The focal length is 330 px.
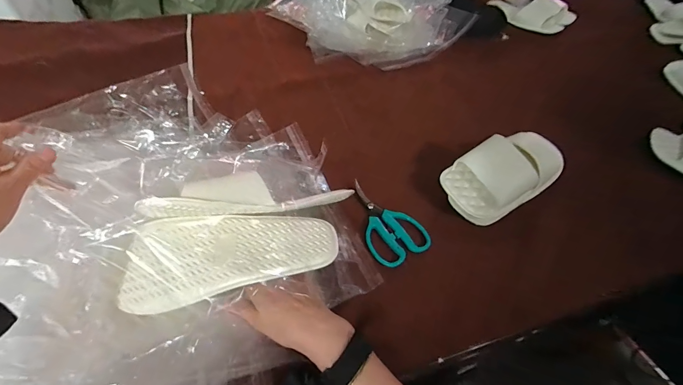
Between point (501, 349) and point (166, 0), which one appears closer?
point (501, 349)

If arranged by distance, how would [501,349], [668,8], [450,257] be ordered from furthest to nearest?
[668,8] → [501,349] → [450,257]

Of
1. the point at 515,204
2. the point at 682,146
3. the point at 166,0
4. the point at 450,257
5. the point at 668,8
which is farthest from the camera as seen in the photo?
the point at 166,0

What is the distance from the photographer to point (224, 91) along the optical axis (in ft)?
2.267

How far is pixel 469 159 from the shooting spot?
1.685 ft

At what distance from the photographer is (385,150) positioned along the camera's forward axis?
0.628 metres

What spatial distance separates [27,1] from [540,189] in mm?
1626

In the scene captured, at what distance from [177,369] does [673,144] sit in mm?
888

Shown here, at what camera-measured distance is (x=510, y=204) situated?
0.516 metres

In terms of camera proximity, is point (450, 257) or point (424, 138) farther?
point (424, 138)

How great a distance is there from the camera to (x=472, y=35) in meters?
0.925

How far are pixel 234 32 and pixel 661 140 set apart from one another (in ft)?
3.148

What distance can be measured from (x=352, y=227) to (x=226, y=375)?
0.793 ft

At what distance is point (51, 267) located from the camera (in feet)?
1.213

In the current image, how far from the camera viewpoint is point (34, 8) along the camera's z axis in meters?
1.145

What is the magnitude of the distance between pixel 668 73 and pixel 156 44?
1242 millimetres

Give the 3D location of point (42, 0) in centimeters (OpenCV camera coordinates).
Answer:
(-111.6, -71.6, 123.8)

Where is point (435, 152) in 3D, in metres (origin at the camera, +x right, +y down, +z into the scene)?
(0.174, -0.074, 0.612)

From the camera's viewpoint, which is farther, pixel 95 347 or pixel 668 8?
pixel 668 8

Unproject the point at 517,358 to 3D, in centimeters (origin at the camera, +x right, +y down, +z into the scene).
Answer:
(46.8, 44.2, 88.3)

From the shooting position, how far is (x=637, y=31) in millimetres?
995

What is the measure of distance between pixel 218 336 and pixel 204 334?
0.63 inches

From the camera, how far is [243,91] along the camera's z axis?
0.695 metres
